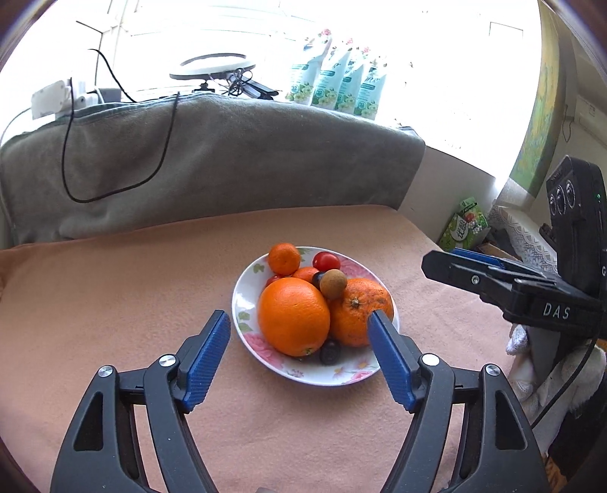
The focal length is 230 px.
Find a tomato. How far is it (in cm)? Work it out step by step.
Pixel: (325, 261)
Edge pixels: (312, 263), (338, 259)
Size in the image = √((338 − 312)² + (263 − 259)²) = 26 px
Physical size ≈ 3.2 cm
Distance = focal length × physical size / size in the image = 230 × 3.2 / 26 = 28.3 cm
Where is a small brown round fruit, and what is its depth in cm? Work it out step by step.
Pixel: (334, 281)
Edge pixels: (324, 295), (342, 272)
Size in the image = √((342 − 324)² + (295 − 272)²) = 29 px
Physical size ≈ 2.7 cm
Distance = focal length × physical size / size in the image = 230 × 2.7 / 29 = 21.4 cm
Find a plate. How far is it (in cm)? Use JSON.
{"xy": [357, 365], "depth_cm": 19.8}
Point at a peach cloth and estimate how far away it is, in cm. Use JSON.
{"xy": [121, 300], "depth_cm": 21.3}
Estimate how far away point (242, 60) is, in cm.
42.4
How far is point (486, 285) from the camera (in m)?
0.10
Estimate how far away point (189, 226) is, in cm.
32.8
